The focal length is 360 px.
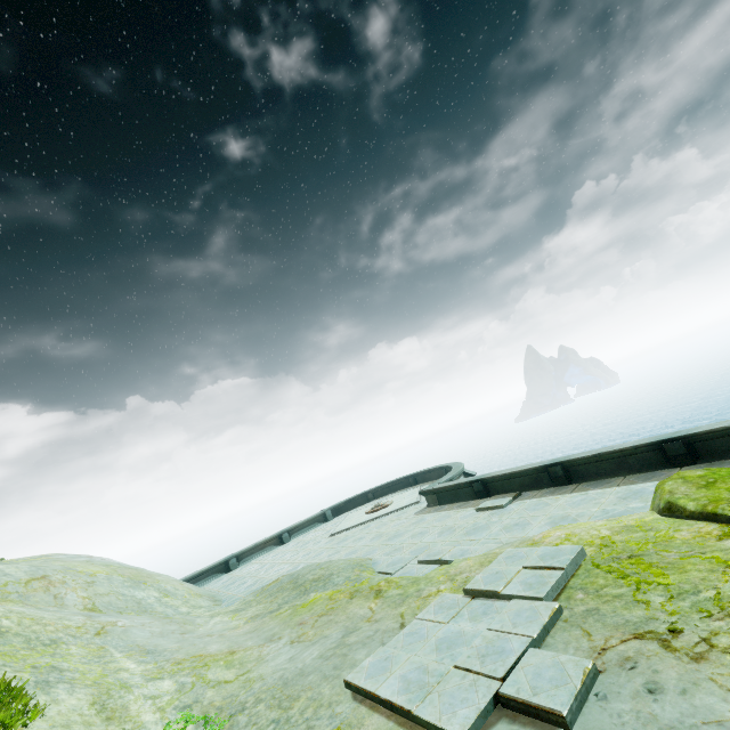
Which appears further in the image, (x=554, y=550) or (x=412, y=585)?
(x=412, y=585)

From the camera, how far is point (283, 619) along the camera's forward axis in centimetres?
929

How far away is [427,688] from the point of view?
456 cm

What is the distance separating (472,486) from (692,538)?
36.0 feet

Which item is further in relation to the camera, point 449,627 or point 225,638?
point 225,638

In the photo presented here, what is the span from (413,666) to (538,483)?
1081 cm

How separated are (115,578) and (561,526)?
16999 millimetres

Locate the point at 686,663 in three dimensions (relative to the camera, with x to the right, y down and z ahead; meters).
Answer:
(3.24, 3.01, 3.69)

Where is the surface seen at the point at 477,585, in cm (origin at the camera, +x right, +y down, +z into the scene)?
(200, 392, 648)

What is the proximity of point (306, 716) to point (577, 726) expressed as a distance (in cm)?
360

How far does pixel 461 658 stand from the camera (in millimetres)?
4859

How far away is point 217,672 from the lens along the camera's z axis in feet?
23.5

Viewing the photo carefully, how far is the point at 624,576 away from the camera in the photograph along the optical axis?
5457 millimetres

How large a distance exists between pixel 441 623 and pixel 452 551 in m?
5.20

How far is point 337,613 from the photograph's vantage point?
8.41 meters

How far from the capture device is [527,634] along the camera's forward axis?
15.8 feet

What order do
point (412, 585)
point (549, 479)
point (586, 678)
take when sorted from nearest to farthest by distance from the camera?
1. point (586, 678)
2. point (412, 585)
3. point (549, 479)

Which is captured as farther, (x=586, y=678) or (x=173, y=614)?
(x=173, y=614)

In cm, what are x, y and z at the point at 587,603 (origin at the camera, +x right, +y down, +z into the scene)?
(317, 339, 518)

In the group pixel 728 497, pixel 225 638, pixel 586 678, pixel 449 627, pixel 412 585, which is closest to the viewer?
pixel 586 678

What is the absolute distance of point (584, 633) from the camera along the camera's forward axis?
4.65 m

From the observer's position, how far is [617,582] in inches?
212

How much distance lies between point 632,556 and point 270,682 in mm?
6491
